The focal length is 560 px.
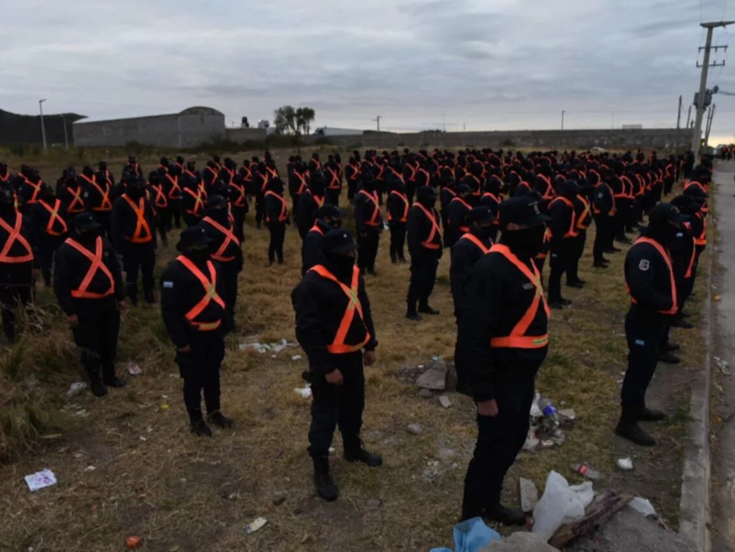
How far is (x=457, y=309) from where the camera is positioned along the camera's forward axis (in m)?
5.57

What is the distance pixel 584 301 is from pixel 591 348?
2250 mm

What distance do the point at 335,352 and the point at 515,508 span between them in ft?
5.35

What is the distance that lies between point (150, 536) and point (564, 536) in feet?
8.59

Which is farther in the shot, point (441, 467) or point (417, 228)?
point (417, 228)

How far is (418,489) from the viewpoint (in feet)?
13.6

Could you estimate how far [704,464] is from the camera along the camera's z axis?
14.2ft

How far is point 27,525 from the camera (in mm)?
3793

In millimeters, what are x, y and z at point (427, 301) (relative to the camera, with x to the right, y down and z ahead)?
(925, 397, 8639)

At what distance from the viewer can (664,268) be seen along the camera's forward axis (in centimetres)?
454

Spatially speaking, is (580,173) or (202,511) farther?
(580,173)

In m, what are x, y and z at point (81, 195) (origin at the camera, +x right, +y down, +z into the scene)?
(-5.69, -1.60, 11.21)

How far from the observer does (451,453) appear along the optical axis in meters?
4.60

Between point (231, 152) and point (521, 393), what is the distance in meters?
40.6

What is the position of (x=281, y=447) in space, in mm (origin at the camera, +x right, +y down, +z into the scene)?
(-721, 1437, 4720)

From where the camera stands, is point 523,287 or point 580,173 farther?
point 580,173

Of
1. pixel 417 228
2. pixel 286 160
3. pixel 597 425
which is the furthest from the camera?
pixel 286 160

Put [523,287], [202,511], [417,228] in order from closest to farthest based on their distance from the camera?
[523,287], [202,511], [417,228]

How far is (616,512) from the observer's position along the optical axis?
3466 mm

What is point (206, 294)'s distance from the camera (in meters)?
4.63

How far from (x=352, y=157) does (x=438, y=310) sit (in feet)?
45.0

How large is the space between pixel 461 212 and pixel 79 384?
5112 millimetres

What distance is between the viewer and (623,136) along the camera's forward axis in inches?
2227
